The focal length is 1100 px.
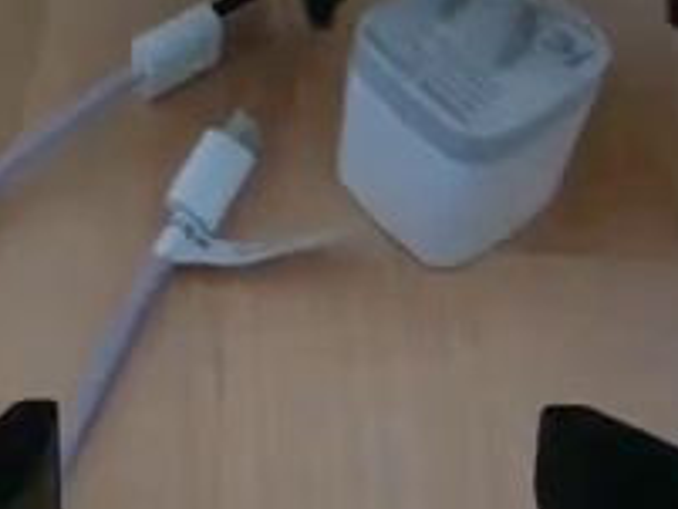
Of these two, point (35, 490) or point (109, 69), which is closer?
point (35, 490)

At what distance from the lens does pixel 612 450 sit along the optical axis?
9.6 cm

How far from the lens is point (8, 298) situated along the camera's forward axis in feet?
0.602

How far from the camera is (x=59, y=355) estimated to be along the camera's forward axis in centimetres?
17.8

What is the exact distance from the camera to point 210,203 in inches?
7.45

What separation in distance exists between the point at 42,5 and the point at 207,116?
4.6cm

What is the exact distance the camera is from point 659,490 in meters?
0.087

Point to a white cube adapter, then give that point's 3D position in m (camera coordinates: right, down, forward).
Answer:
[463, 136], at (0.018, -0.017, 0.165)

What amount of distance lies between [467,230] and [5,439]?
0.107 metres

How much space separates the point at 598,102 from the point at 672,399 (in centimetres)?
6.2

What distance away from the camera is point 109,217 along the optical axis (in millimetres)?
194

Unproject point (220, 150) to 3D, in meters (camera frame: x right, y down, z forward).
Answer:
(-0.021, -0.018, 0.192)

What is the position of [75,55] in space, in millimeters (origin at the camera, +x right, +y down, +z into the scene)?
(-53, -40, 214)

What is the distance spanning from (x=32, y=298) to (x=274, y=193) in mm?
48

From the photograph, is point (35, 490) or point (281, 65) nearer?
point (35, 490)

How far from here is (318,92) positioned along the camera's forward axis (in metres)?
0.214

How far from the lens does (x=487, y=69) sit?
171mm
